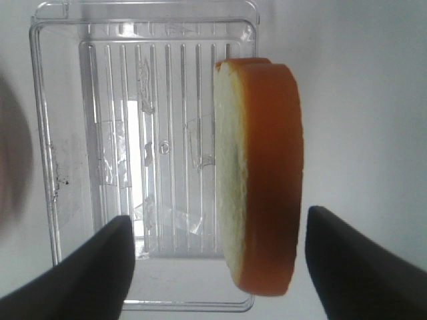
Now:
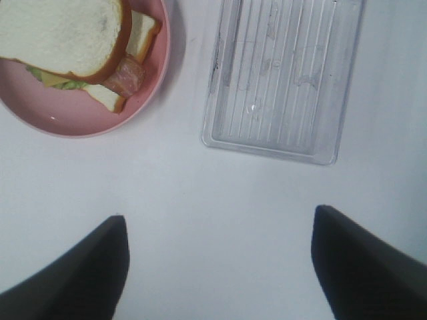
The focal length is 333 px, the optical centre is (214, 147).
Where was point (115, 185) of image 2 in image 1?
out of view
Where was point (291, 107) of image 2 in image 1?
[197, 201]
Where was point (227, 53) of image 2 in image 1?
[92, 139]
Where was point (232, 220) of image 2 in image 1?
out of view
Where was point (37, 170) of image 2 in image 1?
out of view
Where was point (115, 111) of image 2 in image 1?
out of view
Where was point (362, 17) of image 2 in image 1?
hidden
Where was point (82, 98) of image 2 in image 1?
out of view
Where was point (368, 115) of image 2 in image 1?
hidden
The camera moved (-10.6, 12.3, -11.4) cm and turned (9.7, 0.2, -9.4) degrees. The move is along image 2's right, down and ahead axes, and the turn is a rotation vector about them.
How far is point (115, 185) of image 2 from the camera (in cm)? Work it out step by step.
In image 1: out of view, so can't triangulate
Estimated depth ~ 37.3 cm
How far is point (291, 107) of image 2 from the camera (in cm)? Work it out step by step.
In image 1: (197, 201)
Lens distortion: small
With the camera's turn undone = (197, 201) rotated by (-9.7, -0.2, 9.4) degrees = (181, 257)
Shift in y = 257 - 107 = 150 px
Pixels from centre = 257 - 147 = 110 px
Depth = (focal length * move down - pixels from centre * move ahead) / shift = (333 * 12.3 - 110 * (-11.4)) / 150 = (4095.9 - (-1254)) / 150 = 5349.9 / 150 = 35.7 cm
